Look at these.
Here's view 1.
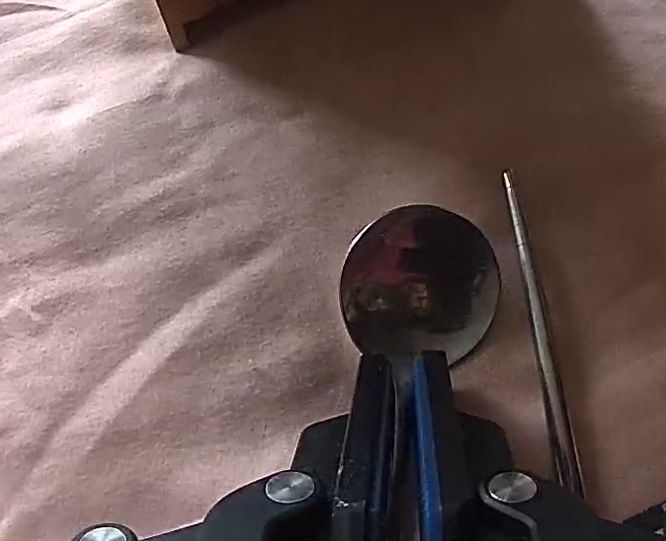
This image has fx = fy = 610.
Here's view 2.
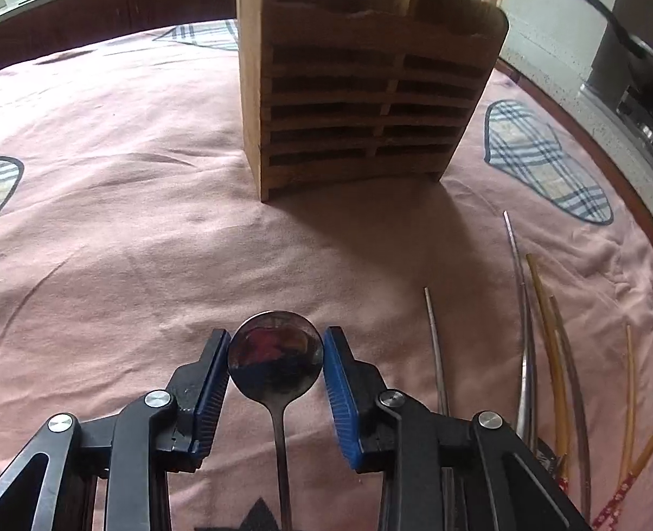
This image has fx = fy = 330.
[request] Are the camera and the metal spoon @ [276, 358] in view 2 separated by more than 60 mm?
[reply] yes
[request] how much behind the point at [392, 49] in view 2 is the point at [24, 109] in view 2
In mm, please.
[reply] roughly 77 mm
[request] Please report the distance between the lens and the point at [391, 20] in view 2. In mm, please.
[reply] roughly 123 mm
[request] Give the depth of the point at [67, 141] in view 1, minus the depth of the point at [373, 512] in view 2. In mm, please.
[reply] 46 mm
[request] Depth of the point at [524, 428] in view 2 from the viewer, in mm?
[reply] roughly 139 mm
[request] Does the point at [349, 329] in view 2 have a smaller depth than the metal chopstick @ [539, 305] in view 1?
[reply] no
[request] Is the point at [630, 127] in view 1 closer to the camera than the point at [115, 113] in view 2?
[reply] yes
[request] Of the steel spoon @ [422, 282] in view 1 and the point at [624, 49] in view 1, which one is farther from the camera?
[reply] the point at [624, 49] in view 1
